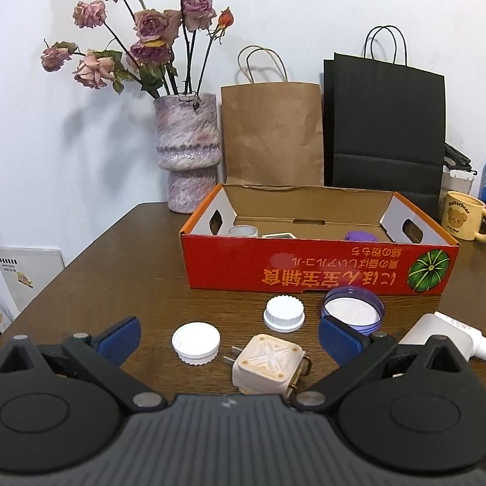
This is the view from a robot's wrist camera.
the white lid at [284, 311] est. width (cm): 3.9
the box range from camera (cm): 25.9
the purple lid at [361, 233] depth (cm): 40.6
the black bag or the white lid at [284, 311] farther away: black bag
